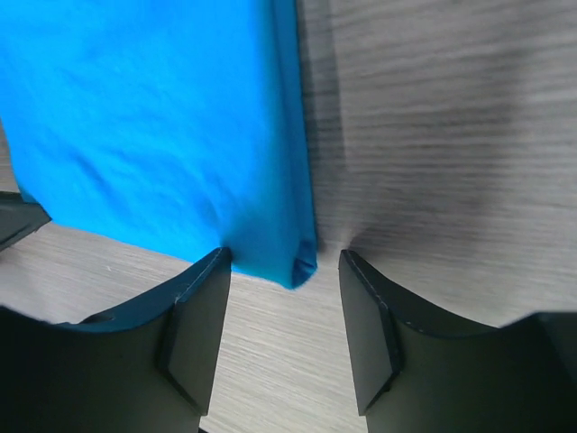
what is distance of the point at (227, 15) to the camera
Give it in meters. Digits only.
0.113
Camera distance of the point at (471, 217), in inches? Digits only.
4.6
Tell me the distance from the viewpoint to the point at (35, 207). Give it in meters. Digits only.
0.227
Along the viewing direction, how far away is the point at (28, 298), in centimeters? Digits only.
44.0
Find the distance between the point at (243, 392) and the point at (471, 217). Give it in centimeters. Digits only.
20.9
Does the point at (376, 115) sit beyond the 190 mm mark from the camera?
No.
